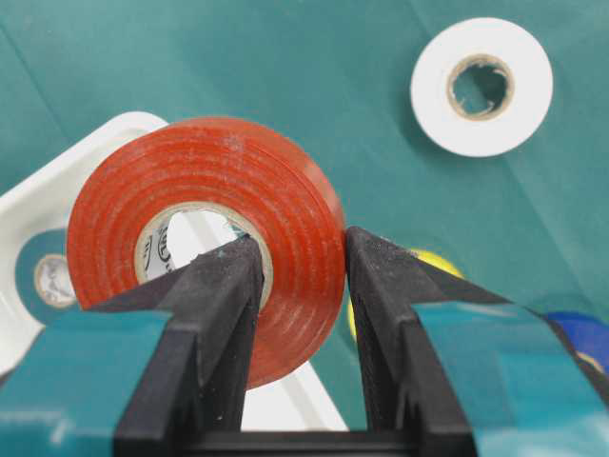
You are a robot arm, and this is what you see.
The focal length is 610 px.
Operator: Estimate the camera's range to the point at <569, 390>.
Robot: 2.7 in
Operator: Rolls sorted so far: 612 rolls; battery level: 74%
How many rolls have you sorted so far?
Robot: I have sorted 612 rolls so far.
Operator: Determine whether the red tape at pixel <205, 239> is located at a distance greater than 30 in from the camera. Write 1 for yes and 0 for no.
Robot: 0
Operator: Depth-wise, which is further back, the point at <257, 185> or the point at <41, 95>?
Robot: the point at <41, 95>
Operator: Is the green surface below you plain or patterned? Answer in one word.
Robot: Plain
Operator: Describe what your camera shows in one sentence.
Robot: A gripper with teal-covered fingertips holds a reddish-orange roll of tape above a green surface, with a white tray and other rolls of tape in view.
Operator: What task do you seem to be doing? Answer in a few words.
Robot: Moving rolls of tape
